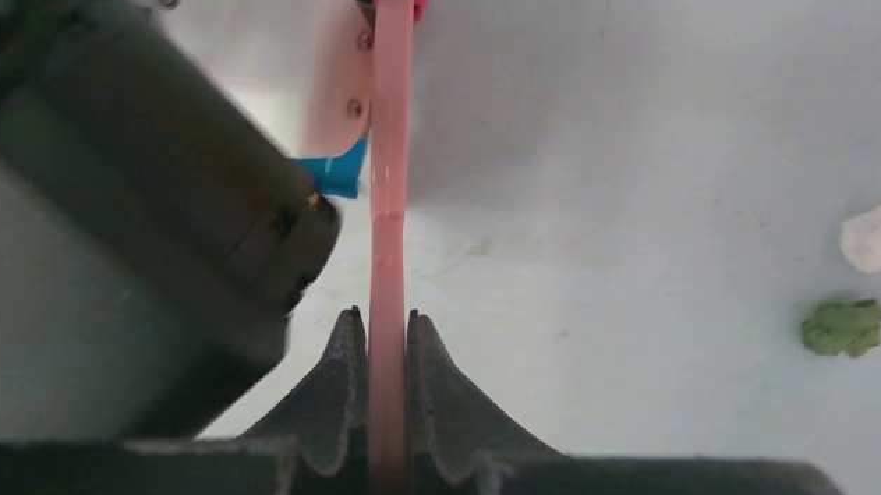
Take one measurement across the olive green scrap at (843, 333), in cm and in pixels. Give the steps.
Physical size ≈ 3.0 cm
Opposite edges: (843, 300), (843, 354)
Size in the image = 354 - 300 = 54 px
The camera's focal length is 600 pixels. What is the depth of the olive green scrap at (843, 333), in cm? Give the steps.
Distance = focal length · physical size / size in the image = 600 · 3.0 / 54 = 33.3 cm
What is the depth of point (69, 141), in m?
0.066
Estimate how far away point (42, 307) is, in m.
0.061
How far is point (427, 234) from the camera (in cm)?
30.3
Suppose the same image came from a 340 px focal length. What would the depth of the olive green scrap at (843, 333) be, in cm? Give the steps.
Distance = focal length · physical size / size in the image = 340 · 3.0 / 54 = 18.9 cm
